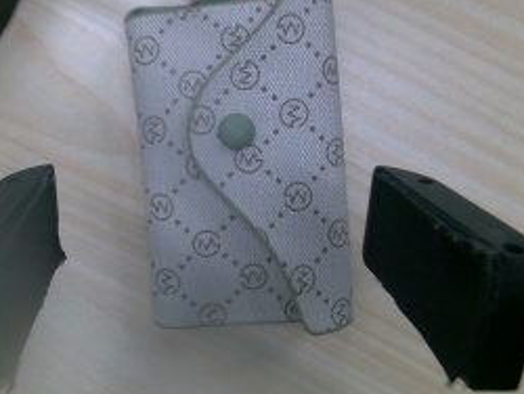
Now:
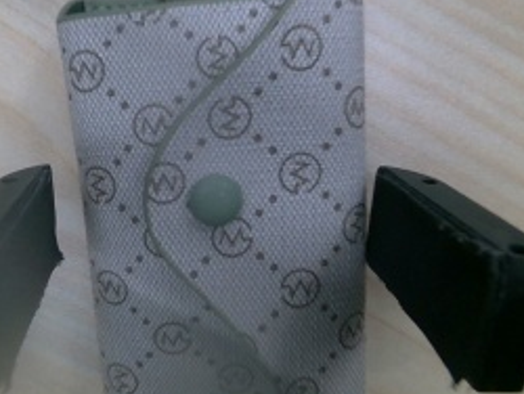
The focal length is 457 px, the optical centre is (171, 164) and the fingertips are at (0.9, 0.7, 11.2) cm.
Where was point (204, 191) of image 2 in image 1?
[228, 125]
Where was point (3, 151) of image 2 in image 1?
[78, 120]
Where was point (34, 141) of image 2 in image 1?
[101, 112]
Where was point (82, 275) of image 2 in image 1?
[131, 215]
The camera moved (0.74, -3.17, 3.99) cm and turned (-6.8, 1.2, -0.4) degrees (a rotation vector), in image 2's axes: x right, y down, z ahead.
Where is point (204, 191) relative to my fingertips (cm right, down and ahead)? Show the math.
In image 1: (228, 125)
Lens distortion: small
Corrected for the turn = (228, 125) rotated by (6.8, -1.2, 0.4) degrees = (220, 70)
Parallax in y = 70 - 191 = -121 px
Pixels from centre = 70 - 164 = -94 px
Depth = (focal length · move down - pixels from centre · move ahead) / parallax = (457 · (-3.17) - (-94) · 3.99) / (-121) = (-1448.69 - (-375.06)) / (-121) = -1073.63 / (-121) = 8.9 cm
Right of the camera = (x - centre x) · depth / focal length = (204 - 171) · 8.9 / 457 = 0.6 cm
Down from the camera = (y - centre y) · depth / focal length = (191 - 164) · 8.9 / 457 = 0.5 cm
Offset = (right, down, depth) - fingertips = (0.6, 0.5, 8.9) - (0.9, 0.7, 11.2) = (-0.3, -0.2, -2.3) cm
If I closed now, would that point be between the fingertips? yes
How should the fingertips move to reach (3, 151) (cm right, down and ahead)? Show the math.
In image 1: (78, 120)
Lens distortion: small
Corrected for the turn = (78, 120) rotated by (6.8, -1.2, 0.4) degrees = (67, 63)
Parallax in y = 63 - 151 = -88 px
Pixels from centre = 63 - 164 = -101 px
Depth = (focal length · move down - pixels from centre · move ahead) / parallax = (457 · (-3.17) - (-101) · 3.99) / (-88) = (-1448.69 - (-402.99)) / (-88) = -1045.7 / (-88) = 11.9 cm
Right of the camera = (x - centre x) · depth / focal length = (3 - 171) · 11.9 / 457 = -4.4 cm
Down from the camera = (y - centre y) · depth / focal length = (151 - 164) · 11.9 / 457 = -0.3 cm
Offset = (right, down, depth) - fingertips = (-4.4, -0.3, 11.9) - (0.9, 0.7, 11.2) = (-5.3, -1.0, 0.7) cm
If I closed now, would that point be between the fingertips? no
